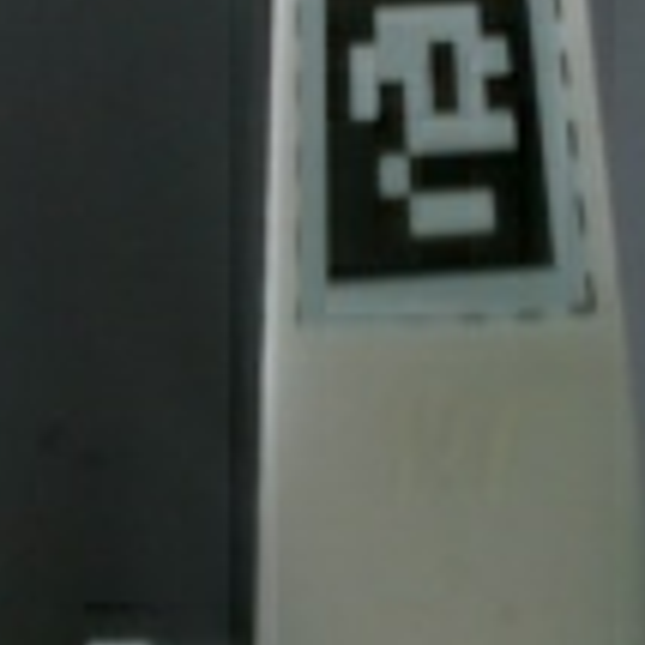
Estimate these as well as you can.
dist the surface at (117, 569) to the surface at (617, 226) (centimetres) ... 19
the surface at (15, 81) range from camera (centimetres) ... 25
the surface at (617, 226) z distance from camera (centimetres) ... 29
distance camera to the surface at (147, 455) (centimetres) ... 33
